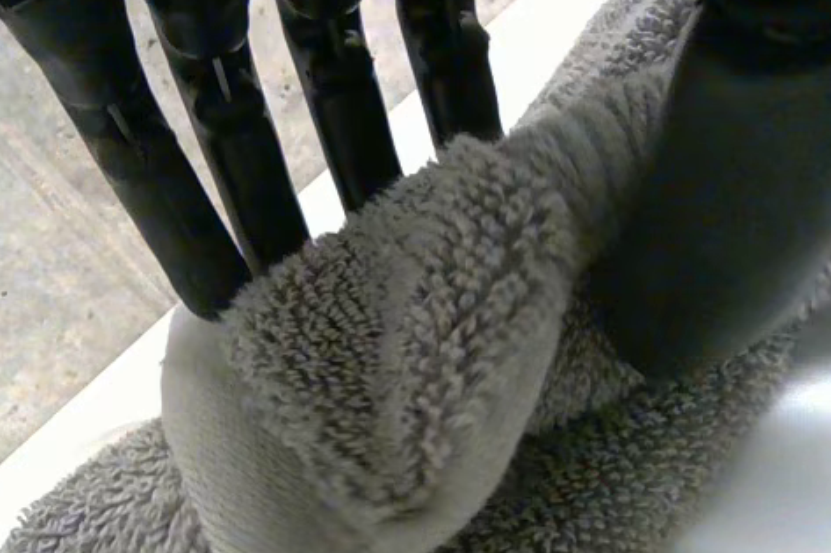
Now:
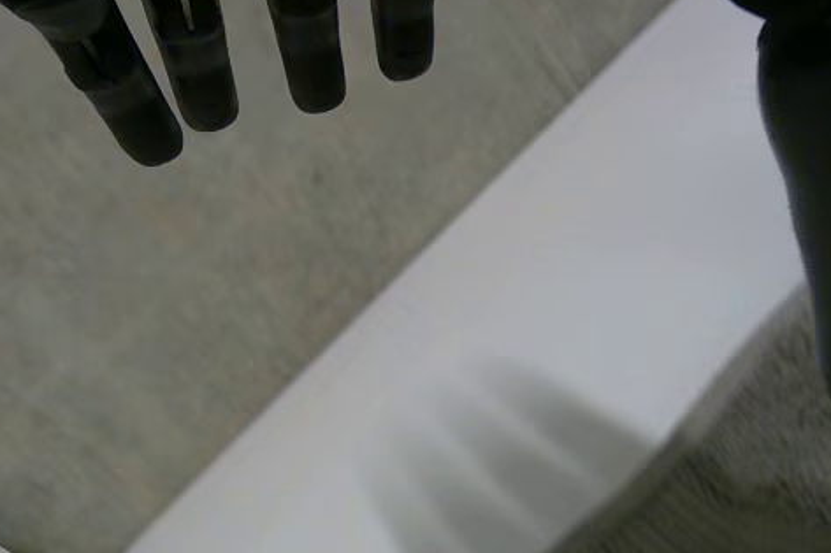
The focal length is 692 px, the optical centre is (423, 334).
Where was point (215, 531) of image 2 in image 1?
out of view
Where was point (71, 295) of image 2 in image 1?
out of view
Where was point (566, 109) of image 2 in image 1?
[156, 325]
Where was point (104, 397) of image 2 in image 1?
out of view
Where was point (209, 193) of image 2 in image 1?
out of view
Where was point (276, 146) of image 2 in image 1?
out of view
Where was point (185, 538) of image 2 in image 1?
out of view
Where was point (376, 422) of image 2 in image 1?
out of view
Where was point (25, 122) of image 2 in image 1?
out of view
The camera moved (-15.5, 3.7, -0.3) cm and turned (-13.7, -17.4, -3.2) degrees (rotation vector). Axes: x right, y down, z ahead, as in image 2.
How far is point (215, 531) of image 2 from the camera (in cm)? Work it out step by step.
In image 1: out of view, so can't triangulate
Depth by eye ≈ 44.4 cm
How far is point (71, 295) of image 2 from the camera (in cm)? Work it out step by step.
In image 1: out of view, so can't triangulate
Depth by eye ≈ 48.5 cm
